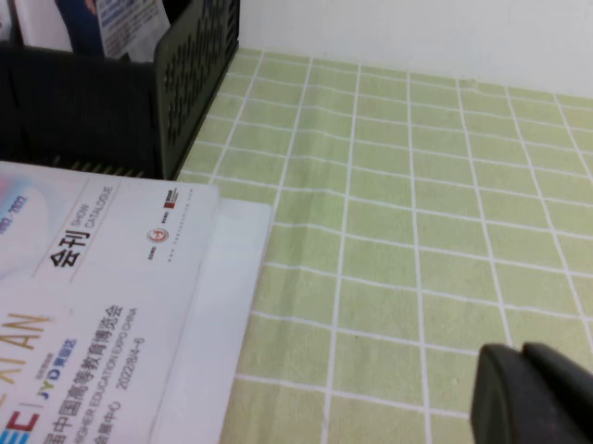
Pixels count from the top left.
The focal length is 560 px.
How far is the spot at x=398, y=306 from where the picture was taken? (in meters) About 0.328 m from the camera.
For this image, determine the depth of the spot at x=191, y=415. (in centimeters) Close to 24.8 cm.
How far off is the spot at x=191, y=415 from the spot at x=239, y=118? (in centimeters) I get 27.2 cm.
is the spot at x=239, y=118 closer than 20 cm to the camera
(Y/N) N
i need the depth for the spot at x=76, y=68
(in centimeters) 31.0 cm.
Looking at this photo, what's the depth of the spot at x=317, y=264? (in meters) Approximately 0.345 m.
